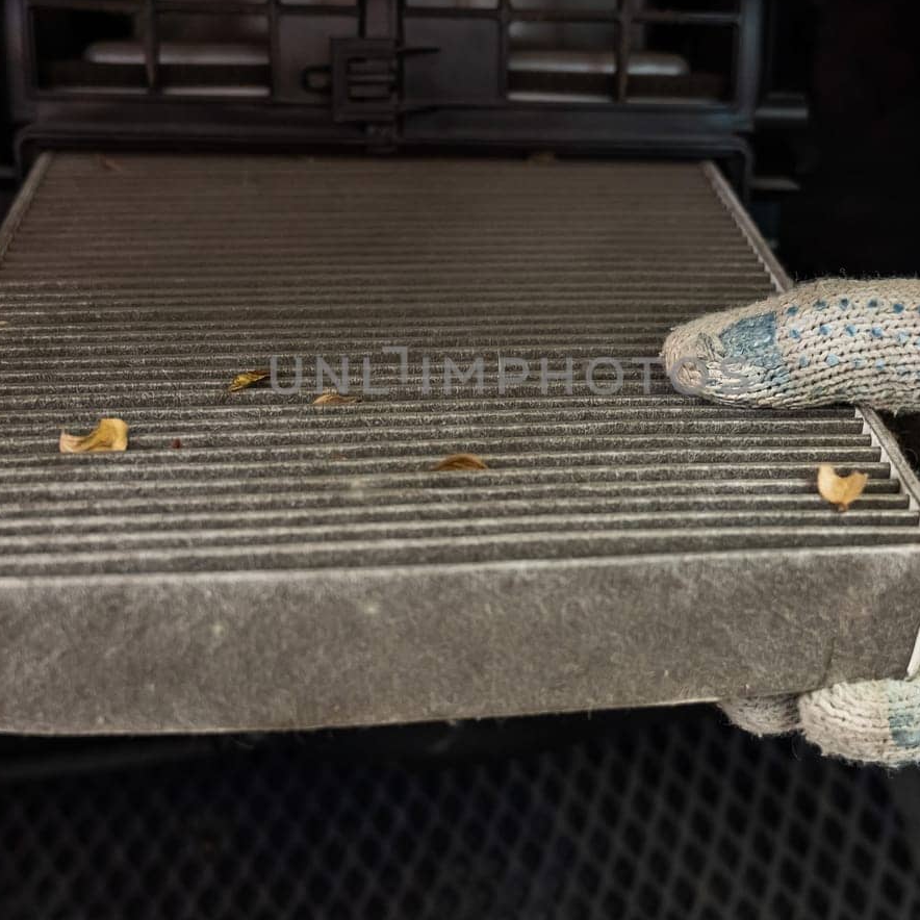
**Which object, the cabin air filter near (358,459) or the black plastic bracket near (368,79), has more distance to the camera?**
the black plastic bracket

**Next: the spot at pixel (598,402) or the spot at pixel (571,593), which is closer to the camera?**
the spot at pixel (571,593)

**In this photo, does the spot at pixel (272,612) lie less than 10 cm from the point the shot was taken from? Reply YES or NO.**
NO

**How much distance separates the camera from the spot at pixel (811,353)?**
28.5 cm

